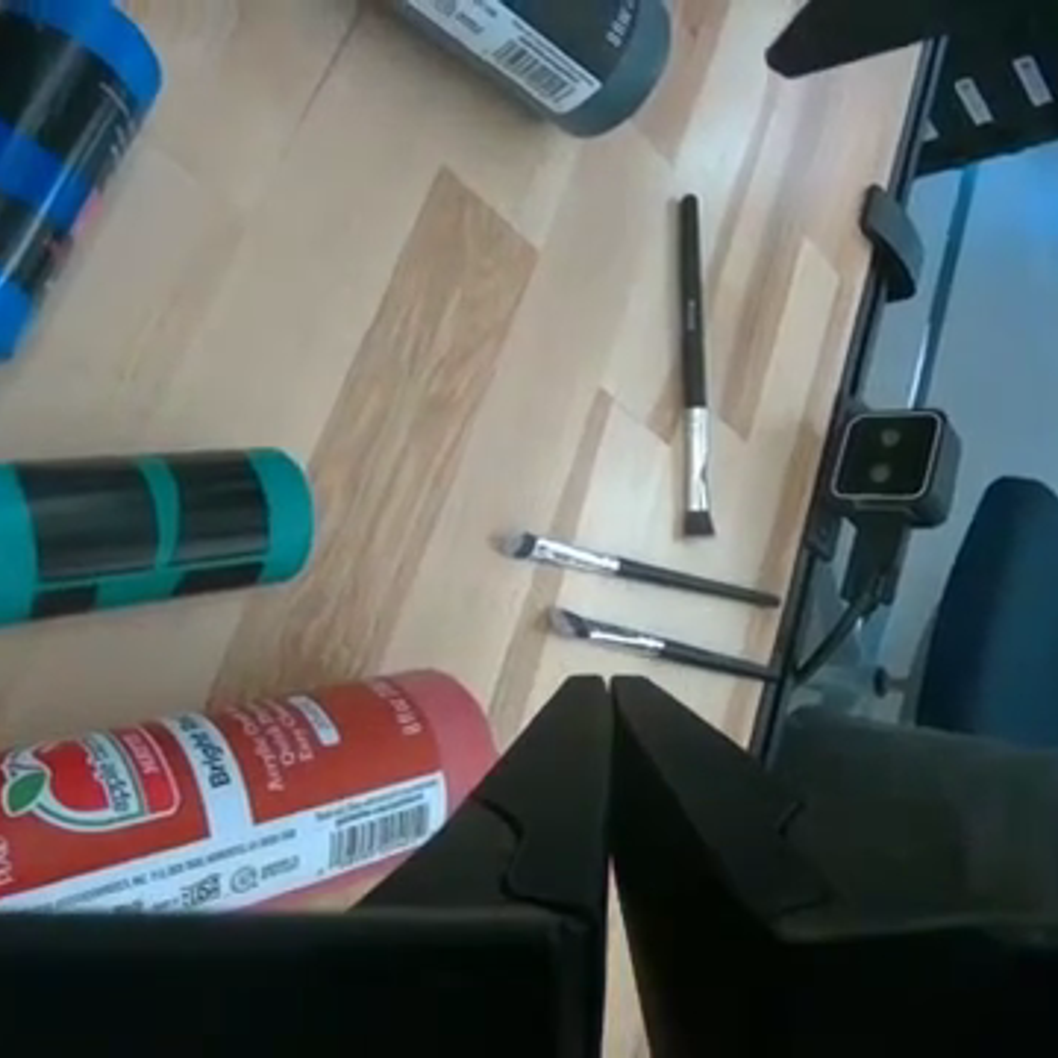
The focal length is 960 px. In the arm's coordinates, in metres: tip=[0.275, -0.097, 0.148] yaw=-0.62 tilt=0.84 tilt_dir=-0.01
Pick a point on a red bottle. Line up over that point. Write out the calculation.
Red bottle: pixel (154, 809)
Where the gripper would land: (130, 663)
Gap right in the image ≈ -0.010 m, ignoring height (the point only appears right of the landing spot because of the viewpoint)
Gap up in the image ≈ -0.028 m
Image right, in the arm's axes = (cos(yaw), sin(yaw)) = (cos(-0.62), sin(-0.62)) = (0.814, -0.581)
Image up, in the arm's axes = (-sin(yaw), cos(yaw)) = (0.581, 0.814)
Move = gap right · image right + gap up · image up = -0.010 · (0.814, -0.581) + (-0.028) · (0.581, 0.814) = (-0.024, -0.017) m
Target = tip + move = (0.275, -0.097) + (-0.024, -0.017) = (0.251, -0.114) m
Distance to move = √((-0.024)² + (-0.017)²) = 0.029 m
Lined up before the move (within 0.02 m)? 0.029 ≥ 0.02, so no
